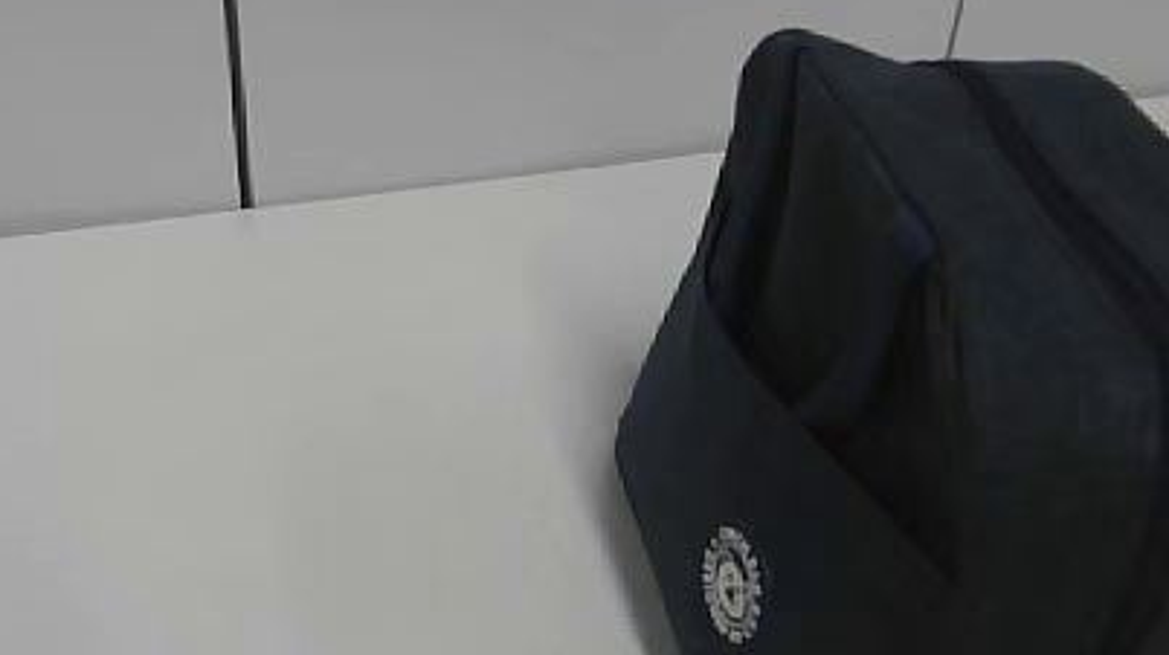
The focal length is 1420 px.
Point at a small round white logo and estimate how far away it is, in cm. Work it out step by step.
Location: (729, 566)
Opposite edges: (732, 528), (732, 641)
Span in the image = 641 - 528 = 113 px
Actual span ≈ 2.9 cm
Distance from the camera = focal length · actual span / span in the image = 1420 · 2.9 / 113 = 36.4 cm
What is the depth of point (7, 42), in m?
0.521
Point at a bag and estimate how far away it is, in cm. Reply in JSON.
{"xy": [987, 436], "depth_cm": 27.3}
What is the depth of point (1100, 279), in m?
0.291
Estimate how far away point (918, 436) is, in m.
0.292
